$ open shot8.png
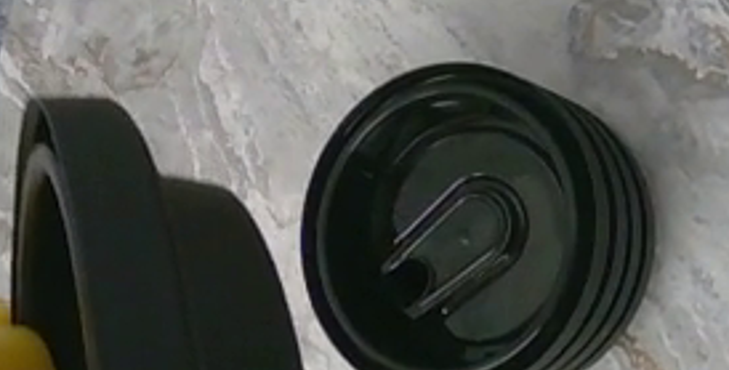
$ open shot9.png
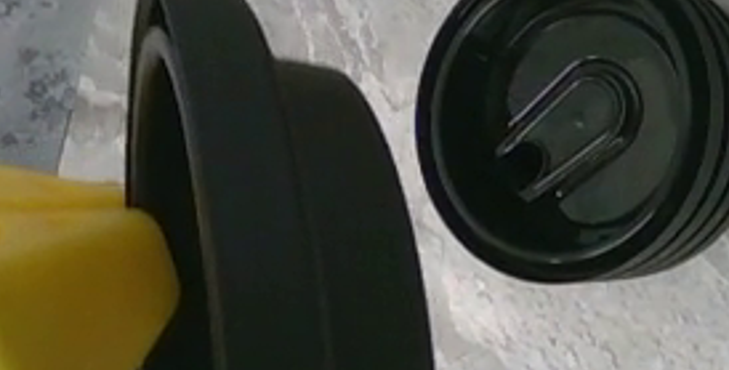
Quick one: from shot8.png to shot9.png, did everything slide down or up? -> up
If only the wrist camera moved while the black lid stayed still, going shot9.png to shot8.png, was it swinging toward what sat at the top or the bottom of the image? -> the top
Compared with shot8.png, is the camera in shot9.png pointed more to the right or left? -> left
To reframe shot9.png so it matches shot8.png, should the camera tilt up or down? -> up
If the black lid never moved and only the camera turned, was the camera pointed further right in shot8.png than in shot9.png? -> yes
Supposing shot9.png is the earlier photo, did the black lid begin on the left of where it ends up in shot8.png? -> no
